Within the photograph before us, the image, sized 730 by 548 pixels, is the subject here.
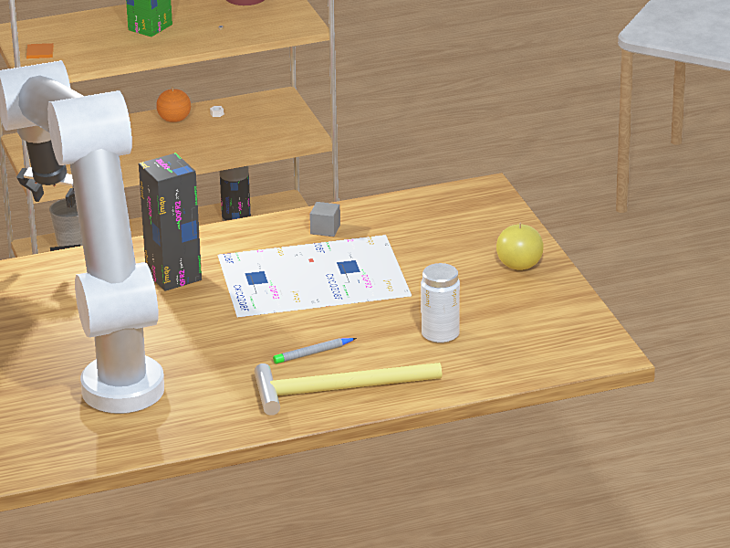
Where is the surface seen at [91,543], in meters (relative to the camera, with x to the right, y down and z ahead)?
(-0.544, 0.536, 5.276)

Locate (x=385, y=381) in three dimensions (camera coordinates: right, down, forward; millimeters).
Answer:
(33, 170, 4210)

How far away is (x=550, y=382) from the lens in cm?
422.2

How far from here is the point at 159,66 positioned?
535.5cm

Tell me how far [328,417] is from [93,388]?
373mm

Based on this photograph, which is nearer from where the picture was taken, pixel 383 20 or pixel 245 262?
pixel 245 262

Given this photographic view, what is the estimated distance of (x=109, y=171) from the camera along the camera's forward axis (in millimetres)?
4069

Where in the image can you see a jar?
(440, 303)

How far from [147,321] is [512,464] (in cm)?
154.9

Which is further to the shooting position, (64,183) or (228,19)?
(228,19)

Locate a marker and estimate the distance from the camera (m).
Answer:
(310, 350), 4.294 m

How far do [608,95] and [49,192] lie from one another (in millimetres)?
1991

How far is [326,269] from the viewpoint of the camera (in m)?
4.53

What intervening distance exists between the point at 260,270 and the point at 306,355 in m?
0.29

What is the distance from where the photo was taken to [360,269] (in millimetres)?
4531

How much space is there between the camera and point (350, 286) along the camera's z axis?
448.5 cm

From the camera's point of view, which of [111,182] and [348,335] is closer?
[111,182]

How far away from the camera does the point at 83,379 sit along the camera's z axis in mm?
4187

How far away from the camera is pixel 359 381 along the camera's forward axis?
4.20 m
